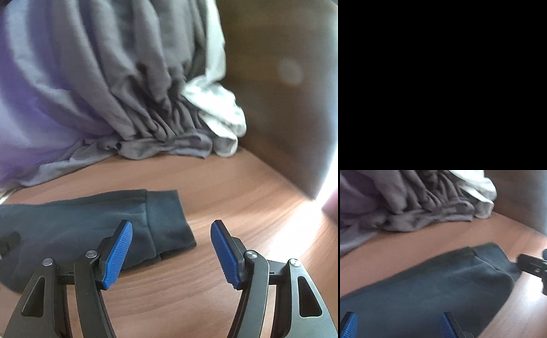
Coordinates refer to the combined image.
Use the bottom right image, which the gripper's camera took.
the white curtain near x=470, y=180 camera depth (mm) = 392
the wooden table near x=520, y=326 or pixel x=411, y=209 farther away = pixel x=411, y=209
d(the wooden table near x=520, y=326, the white curtain near x=470, y=180) (mm) = 343
range pixel x=421, y=189 to pixel x=355, y=256 (mm) = 205
pixel x=503, y=230–pixel x=342, y=192 distance (mm) = 368
spatial distance pixel x=478, y=223 to pixel x=411, y=209 (mm) = 173
pixel x=478, y=223 camera depth (mm) = 421
distance from camera to pixel x=421, y=189 (mm) = 352
